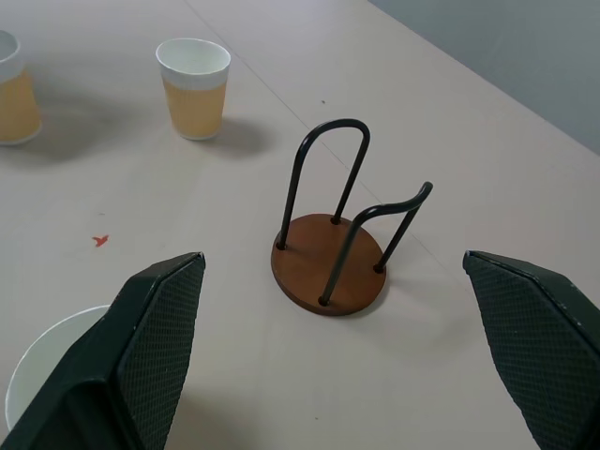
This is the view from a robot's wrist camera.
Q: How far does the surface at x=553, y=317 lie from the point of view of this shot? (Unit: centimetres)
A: 6.9 cm
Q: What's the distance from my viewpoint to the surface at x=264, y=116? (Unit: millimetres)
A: 464 mm
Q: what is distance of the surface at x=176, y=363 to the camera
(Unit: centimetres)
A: 8.0 cm
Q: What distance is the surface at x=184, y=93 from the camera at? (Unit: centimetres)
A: 36.0 cm
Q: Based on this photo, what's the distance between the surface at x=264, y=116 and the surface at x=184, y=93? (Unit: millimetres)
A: 126 mm
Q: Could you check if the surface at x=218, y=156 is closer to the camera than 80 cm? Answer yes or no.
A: Yes
